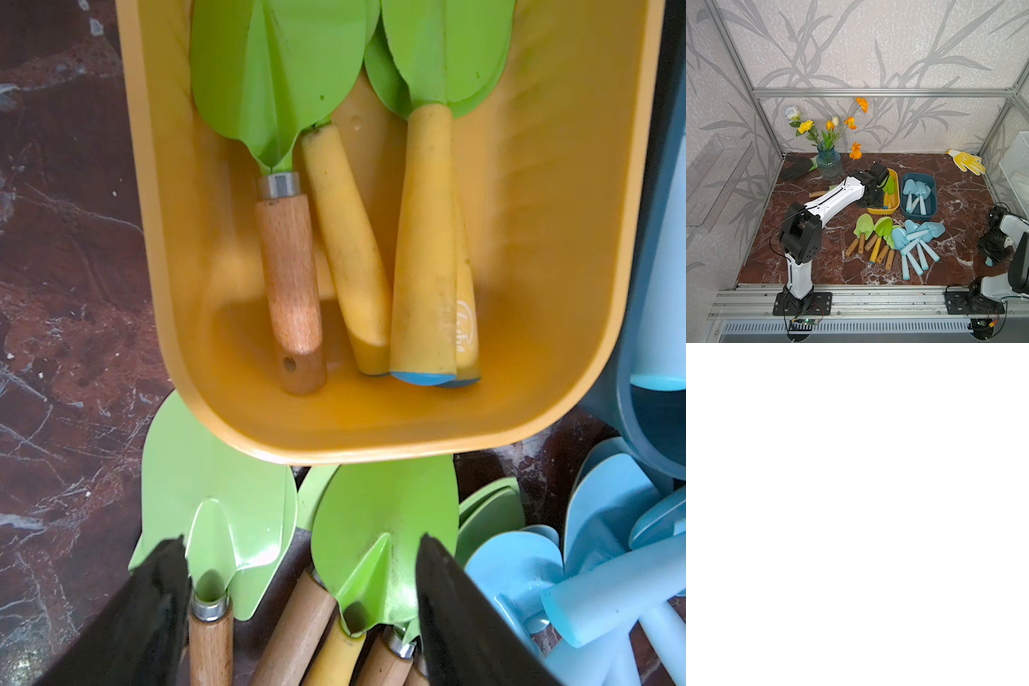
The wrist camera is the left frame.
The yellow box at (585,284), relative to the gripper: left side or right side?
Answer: Hmm, right.
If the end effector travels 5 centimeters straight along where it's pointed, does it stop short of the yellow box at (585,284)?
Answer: Yes.
